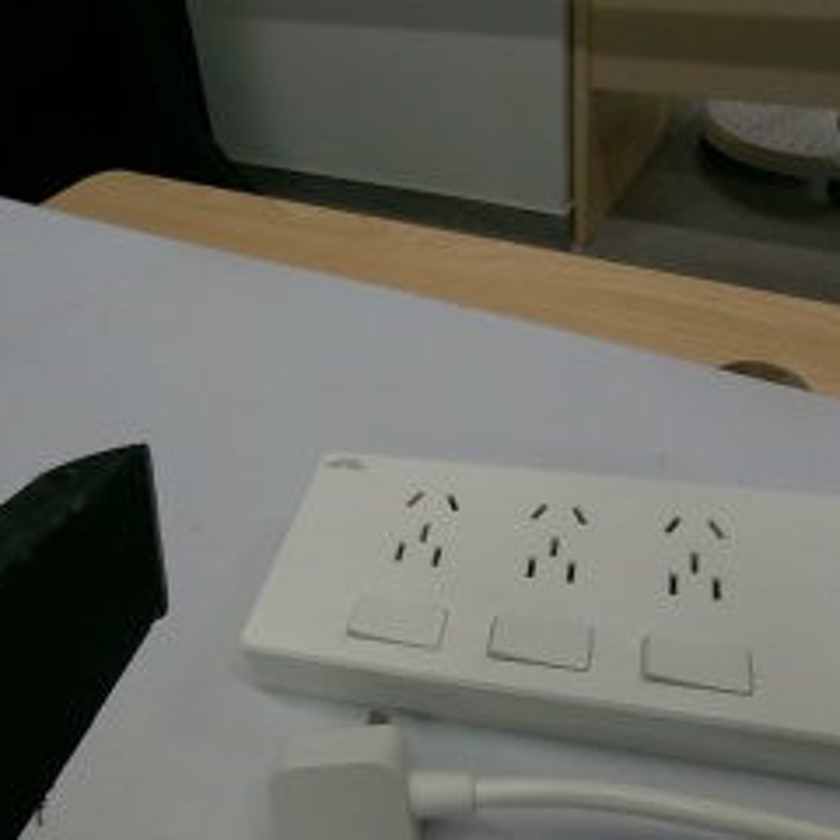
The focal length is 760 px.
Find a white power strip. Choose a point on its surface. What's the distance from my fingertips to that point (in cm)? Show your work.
Where the fingertips would meet: pixel (503, 463), depth: about 11.2 cm
White power strip: pixel (614, 614), depth: about 22.8 cm
Ahead = object depth - fingertip depth = 22.8 - 11.2 = 11.6 cm
Right of the fingertips: about 4.2 cm
Down from the fingertips: about 5.2 cm
Total distance = sqrt(ahead^2 + right^2 + down^2) = sqrt(11.6^2 + 4.2^2 + 5.2^2) = 13.4 cm
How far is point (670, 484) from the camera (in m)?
0.26
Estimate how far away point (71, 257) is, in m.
0.49
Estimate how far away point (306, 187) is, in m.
1.82
